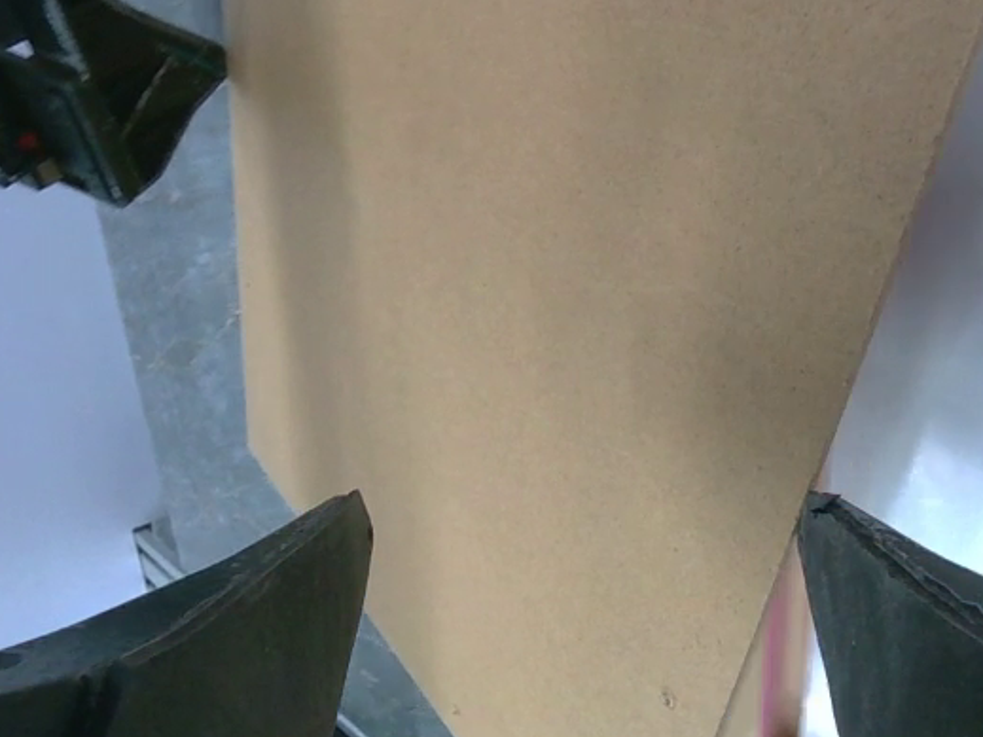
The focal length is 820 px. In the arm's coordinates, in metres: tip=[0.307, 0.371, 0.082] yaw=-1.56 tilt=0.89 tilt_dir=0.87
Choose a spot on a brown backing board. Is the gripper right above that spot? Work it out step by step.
Brown backing board: at (580, 160)
Spot straight below the gripper: (697, 456)
Error right in the picture ≈ -0.039 m
Error up in the picture ≈ 0.058 m
Picture right, in the arm's axes = (cos(yaw), sin(yaw)) = (cos(-1.56), sin(-1.56)) = (0.011, -1.000)
Picture up, in the arm's axes = (-sin(yaw), cos(yaw)) = (1.000, 0.011)
Move = error right × picture right + error up × picture up = -0.039 × (0.011, -1.000) + 0.058 × (1.000, 0.011) = (0.058, 0.040) m
Target = tip + move = (0.307, 0.371) + (0.058, 0.040) = (0.365, 0.411) m
Length of the move = √(0.058² + 0.040²) = 0.070 m
Lined up (within 0.02 m)? 0.070 ≥ 0.02, so no
